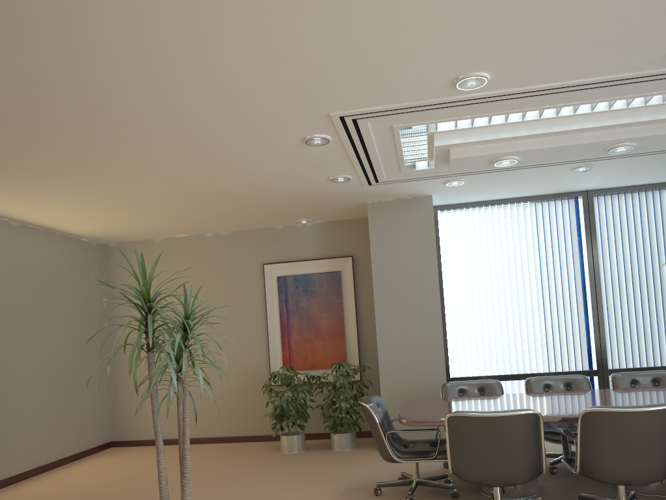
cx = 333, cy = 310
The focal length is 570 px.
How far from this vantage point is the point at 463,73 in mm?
3641

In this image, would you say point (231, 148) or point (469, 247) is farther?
point (469, 247)

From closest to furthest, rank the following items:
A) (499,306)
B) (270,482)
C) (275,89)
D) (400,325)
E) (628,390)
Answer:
(275,89) → (628,390) → (270,482) → (400,325) → (499,306)

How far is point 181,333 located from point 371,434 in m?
5.06

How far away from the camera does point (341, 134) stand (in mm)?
4565

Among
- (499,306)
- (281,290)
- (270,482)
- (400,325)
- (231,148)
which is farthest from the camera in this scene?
(281,290)

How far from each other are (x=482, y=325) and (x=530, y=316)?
24.1 inches

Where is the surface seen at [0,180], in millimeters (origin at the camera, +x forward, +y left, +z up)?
(5205, 3013, 1182)

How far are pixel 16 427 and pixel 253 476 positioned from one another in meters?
2.91

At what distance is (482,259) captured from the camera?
7.54m

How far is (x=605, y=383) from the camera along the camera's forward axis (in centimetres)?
715

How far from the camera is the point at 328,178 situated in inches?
231

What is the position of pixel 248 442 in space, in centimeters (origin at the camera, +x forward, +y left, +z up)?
(816, 121, -187)

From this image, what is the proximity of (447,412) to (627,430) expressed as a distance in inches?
54.3

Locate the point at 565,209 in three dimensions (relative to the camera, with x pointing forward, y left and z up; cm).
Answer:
(739, -299, 131)

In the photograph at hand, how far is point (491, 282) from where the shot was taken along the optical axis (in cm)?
751

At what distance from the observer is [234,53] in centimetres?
320

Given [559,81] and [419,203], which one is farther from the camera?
[419,203]

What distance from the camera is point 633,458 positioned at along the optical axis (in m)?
3.73

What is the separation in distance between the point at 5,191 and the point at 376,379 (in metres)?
4.92

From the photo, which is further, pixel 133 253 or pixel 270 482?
pixel 133 253

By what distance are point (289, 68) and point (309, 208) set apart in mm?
3786

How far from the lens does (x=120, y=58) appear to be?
3.16m
